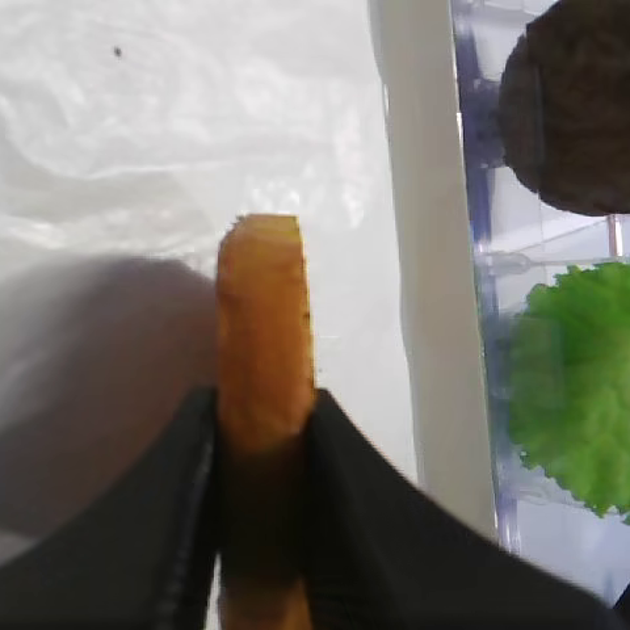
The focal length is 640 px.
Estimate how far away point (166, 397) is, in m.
0.172
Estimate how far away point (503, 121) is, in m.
0.273
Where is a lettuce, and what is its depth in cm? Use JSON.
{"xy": [593, 337], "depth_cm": 27.3}
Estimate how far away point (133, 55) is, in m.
0.164
